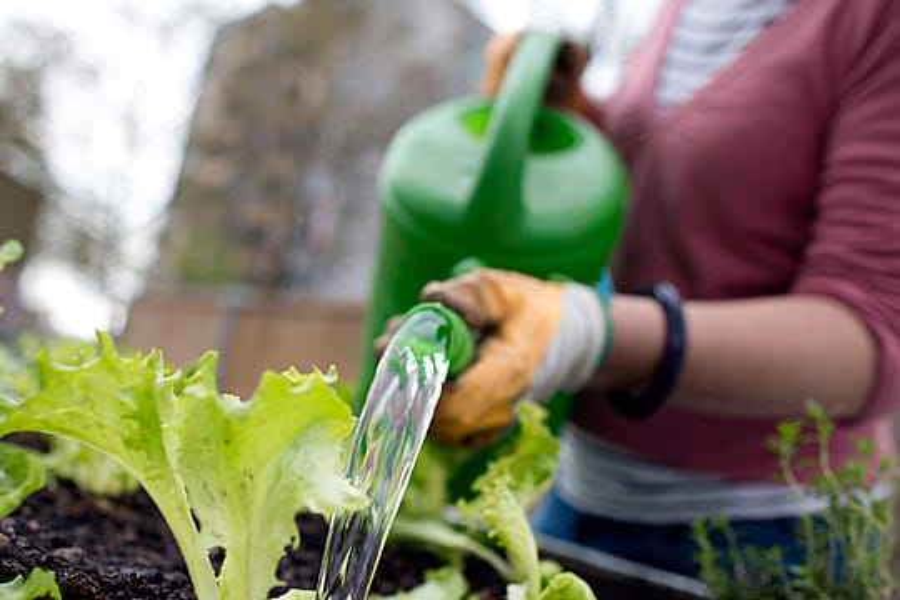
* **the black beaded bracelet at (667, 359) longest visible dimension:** 8.9 cm
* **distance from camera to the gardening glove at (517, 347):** 79.3 cm
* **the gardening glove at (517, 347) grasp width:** 9.8 cm
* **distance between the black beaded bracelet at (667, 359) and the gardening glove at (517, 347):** 11.8 cm
